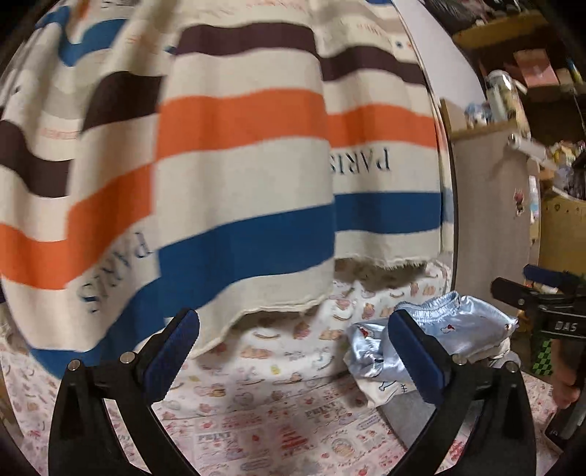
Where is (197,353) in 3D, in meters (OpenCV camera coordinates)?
(-0.092, 0.107, 0.189)

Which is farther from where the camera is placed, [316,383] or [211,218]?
[316,383]

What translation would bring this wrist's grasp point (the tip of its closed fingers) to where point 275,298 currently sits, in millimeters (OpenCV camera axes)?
(-17, 26, 115)

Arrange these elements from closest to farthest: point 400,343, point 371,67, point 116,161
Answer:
point 400,343
point 116,161
point 371,67

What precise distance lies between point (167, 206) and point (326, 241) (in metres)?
0.177

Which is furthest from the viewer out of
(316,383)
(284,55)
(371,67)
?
(316,383)

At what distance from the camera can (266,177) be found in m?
0.222

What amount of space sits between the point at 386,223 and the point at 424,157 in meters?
0.136

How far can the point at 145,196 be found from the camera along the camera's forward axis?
229mm

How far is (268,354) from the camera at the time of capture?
1.038 feet

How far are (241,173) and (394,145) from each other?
232mm

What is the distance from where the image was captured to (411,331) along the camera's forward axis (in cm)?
8.2

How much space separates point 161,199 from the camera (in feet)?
0.577

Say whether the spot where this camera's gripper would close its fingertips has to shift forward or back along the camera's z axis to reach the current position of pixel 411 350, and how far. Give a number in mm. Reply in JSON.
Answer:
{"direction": "back", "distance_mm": 52}

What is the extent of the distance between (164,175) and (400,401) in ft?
1.266

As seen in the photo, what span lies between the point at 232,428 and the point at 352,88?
0.571m

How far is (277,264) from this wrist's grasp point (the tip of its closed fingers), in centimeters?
11.0

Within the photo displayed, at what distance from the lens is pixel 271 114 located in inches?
8.34

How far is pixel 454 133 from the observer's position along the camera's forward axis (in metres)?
0.379

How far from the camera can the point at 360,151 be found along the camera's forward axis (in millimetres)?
321

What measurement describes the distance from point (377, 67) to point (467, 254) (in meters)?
0.450

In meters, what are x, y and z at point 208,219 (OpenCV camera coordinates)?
(-0.078, -0.024, 0.202)

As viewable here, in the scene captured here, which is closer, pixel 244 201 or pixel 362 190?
pixel 244 201

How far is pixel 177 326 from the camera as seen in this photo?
0.086 m

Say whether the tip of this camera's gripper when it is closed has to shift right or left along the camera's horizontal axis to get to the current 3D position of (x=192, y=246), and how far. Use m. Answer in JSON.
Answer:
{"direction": "left", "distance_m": 0.088}

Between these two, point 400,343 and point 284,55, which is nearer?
point 400,343

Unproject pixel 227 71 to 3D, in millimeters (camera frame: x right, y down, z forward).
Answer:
(-71, -194, 191)
